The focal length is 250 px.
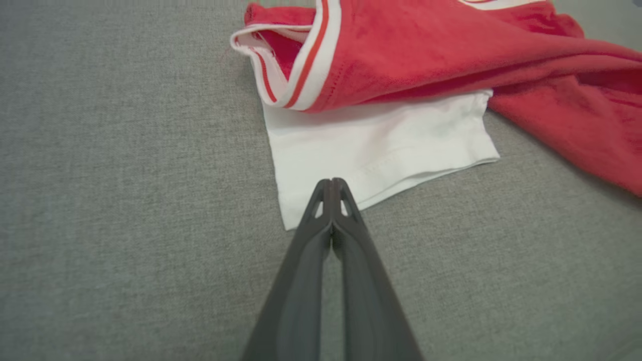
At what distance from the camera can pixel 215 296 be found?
0.341ft

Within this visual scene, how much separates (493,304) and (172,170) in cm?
17.7

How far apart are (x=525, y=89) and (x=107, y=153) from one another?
247 mm

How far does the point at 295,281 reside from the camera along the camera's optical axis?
6.2cm

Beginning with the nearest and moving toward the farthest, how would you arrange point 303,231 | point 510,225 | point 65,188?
point 303,231 < point 65,188 < point 510,225

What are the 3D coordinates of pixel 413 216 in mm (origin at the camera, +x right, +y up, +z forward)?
(49, -23, 129)

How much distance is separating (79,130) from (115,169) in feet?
0.106

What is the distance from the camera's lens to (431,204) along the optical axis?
0.437 feet

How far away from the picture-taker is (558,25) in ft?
0.587

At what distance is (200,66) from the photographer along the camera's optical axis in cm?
14.7

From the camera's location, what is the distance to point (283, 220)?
11.8 cm

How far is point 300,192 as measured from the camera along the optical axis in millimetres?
120

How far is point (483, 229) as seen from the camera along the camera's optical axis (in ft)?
0.438

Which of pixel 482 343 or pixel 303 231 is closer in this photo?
pixel 303 231

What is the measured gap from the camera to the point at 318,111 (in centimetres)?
12.7

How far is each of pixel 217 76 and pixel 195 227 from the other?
9.0 centimetres

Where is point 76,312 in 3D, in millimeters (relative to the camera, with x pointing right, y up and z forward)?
(-99, -57, 94)

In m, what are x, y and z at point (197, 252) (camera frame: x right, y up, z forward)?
(-0.055, -0.036, 0.108)

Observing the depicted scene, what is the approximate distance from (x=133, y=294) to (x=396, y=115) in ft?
0.505

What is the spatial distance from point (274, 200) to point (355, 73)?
0.237ft

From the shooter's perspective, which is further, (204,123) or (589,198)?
(589,198)

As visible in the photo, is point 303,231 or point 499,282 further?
point 499,282

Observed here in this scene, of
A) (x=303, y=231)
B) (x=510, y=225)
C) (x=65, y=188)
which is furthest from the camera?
(x=510, y=225)
